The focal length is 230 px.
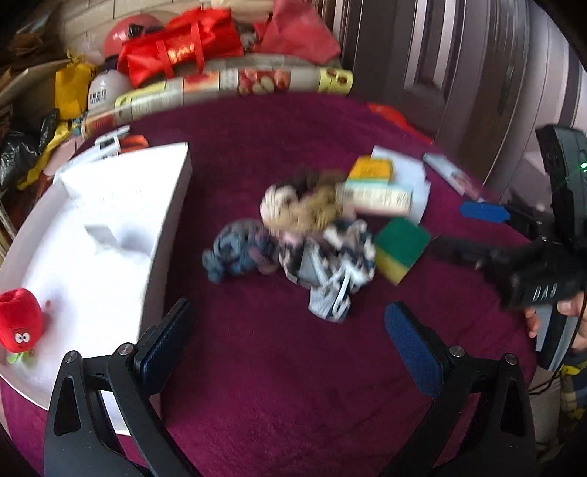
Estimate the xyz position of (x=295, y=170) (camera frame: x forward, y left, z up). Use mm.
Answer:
(295, -3, 91)

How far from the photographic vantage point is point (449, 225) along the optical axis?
24.7cm

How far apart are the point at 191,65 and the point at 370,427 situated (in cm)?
83.8

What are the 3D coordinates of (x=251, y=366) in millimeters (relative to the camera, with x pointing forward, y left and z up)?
(131, 28, -84)

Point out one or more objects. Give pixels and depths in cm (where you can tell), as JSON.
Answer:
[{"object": "patterned dark-and-white cloth", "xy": [330, 257], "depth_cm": 15.2}, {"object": "red plush toy", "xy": [18, 319]}, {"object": "white tray", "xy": [172, 205], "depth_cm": 18.3}, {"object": "printed roll", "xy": [234, 83], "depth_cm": 52.3}, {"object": "beige plush", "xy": [300, 210], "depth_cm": 14.1}]

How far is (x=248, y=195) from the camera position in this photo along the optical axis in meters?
0.251

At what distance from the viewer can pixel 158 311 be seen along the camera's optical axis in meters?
0.137

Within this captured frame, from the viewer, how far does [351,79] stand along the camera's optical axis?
0.632 m

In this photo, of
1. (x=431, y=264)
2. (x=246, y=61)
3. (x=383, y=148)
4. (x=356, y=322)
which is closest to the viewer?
(x=356, y=322)

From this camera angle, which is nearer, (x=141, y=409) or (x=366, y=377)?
(x=141, y=409)

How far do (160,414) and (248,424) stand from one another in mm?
59

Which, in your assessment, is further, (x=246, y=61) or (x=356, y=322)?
(x=246, y=61)

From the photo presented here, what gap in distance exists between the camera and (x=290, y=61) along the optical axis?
1.947 feet

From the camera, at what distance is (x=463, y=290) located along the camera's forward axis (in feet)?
0.591

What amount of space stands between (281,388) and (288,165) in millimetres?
266

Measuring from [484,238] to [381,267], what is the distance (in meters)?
0.208

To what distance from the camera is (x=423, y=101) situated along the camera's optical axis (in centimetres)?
63.4

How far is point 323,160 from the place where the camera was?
1.055 ft
